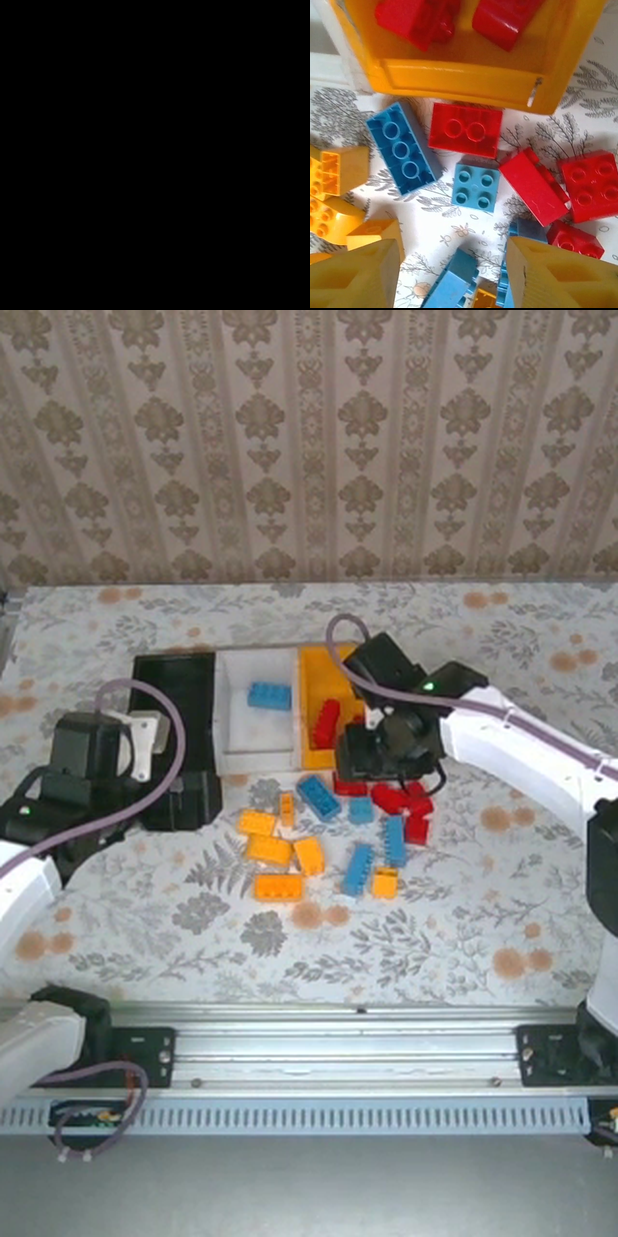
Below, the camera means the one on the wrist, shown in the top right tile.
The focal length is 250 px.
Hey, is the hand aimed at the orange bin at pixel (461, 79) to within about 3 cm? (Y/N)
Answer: N
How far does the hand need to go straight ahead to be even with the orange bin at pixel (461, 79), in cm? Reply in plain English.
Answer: Along the gripper's pointing direction, the orange bin at pixel (461, 79) lies ahead of the fingertips by 8.4 cm.
